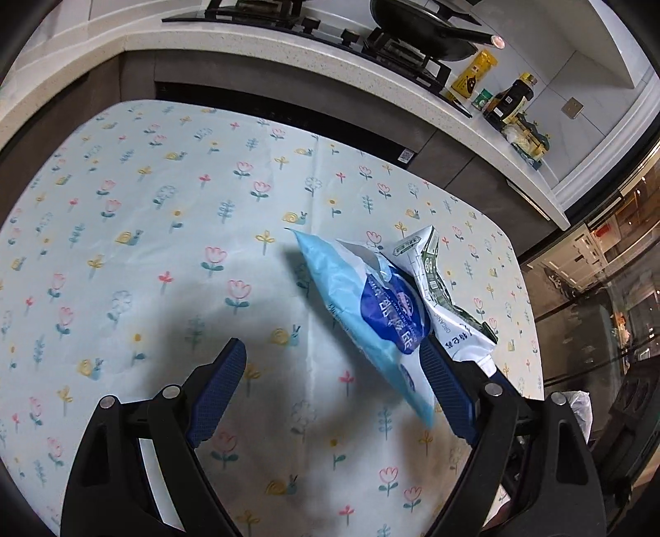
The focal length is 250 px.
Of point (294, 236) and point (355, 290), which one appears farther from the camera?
point (294, 236)

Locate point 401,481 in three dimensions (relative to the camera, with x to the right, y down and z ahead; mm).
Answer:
(50, 152, 129)

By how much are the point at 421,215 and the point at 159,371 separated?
0.288 m

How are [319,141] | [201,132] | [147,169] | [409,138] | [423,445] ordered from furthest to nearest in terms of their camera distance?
[409,138]
[319,141]
[201,132]
[147,169]
[423,445]

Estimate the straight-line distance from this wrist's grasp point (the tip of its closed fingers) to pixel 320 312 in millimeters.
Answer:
44

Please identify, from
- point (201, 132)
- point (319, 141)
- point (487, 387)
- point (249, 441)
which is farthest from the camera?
point (319, 141)

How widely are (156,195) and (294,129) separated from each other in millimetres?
179

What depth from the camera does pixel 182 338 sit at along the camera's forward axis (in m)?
0.131

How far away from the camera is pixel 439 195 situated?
317 millimetres

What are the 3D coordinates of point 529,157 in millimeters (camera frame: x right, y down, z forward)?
(669, -375, 602)

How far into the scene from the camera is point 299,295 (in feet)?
0.572

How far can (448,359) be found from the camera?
0.298ft

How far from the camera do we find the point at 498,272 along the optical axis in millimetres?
292

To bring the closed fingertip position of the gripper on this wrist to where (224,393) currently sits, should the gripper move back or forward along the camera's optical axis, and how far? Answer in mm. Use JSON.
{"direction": "back", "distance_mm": 45}

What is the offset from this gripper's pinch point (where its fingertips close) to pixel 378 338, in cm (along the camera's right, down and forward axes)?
(2.6, 0.3, 0.1)

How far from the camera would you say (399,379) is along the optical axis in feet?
0.403

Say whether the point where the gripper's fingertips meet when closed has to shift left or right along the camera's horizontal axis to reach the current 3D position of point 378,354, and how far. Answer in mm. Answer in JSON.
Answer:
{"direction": "right", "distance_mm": 25}

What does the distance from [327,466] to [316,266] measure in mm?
125

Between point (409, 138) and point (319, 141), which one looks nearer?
point (319, 141)

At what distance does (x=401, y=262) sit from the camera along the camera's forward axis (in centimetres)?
16.9

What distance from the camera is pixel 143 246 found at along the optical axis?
0.147 meters

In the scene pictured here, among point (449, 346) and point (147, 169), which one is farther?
point (147, 169)

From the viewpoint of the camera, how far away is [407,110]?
1.328 ft

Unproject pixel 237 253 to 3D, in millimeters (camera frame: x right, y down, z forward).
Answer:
(-67, -11, 173)

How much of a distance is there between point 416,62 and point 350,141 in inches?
14.52

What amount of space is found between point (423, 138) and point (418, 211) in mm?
289

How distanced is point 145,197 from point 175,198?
0.093 ft
